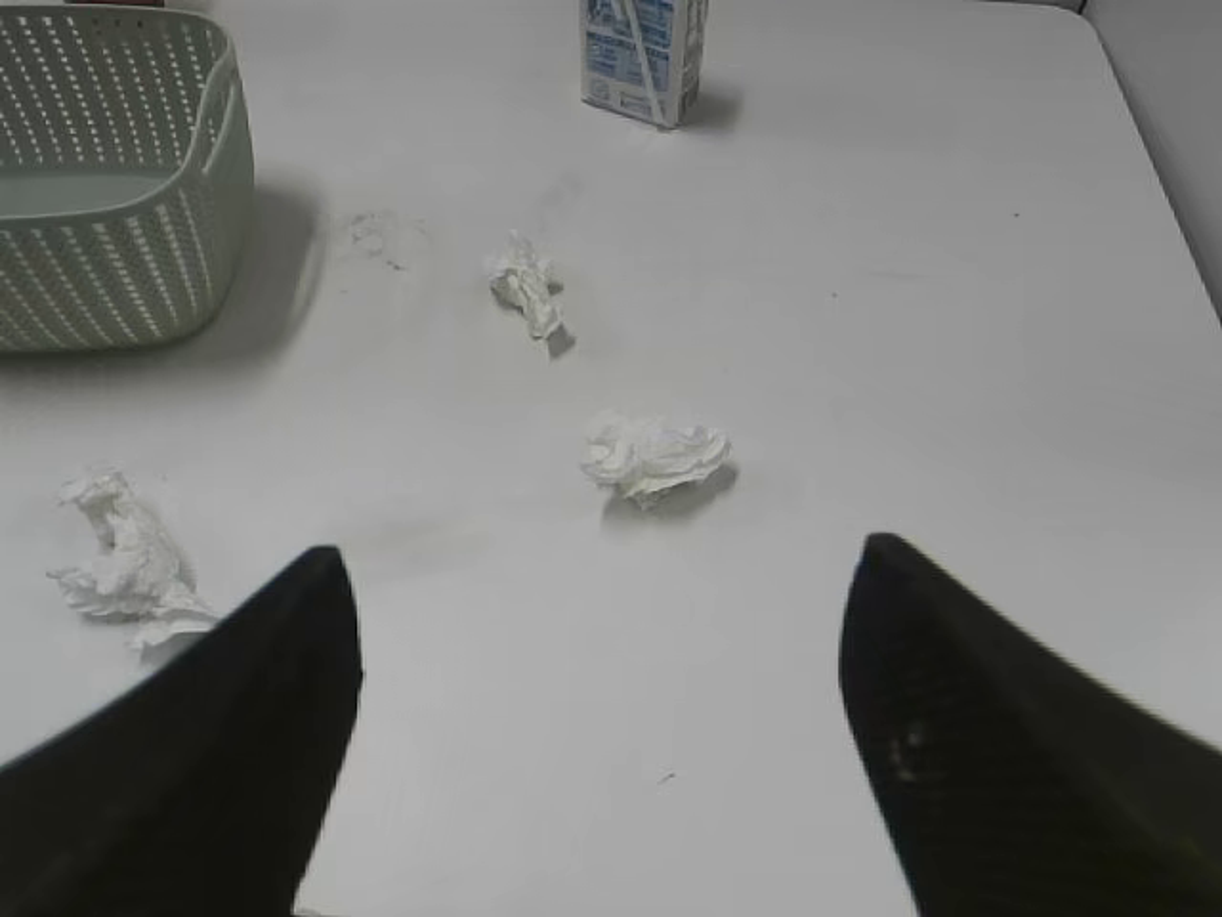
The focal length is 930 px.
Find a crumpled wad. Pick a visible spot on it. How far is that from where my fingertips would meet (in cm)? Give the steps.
Where the fingertips would meet: pixel (606, 620), depth ≈ 12.1 cm
Crumpled wad: pixel (653, 457), depth ≈ 37.3 cm
Ahead = object depth − fingertip depth = 37.3 − 12.1 = 25.2 cm
Right of the fingertips ≈ 1.7 cm
Down from the fingertips ≈ -1.2 cm
Distance = √(ahead² + right² + down²) = √(25.2² + 1.7² + (-1.2)²) = 25.3 cm
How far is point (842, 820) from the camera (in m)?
0.31
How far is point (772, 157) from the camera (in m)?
0.53
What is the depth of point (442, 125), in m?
0.56
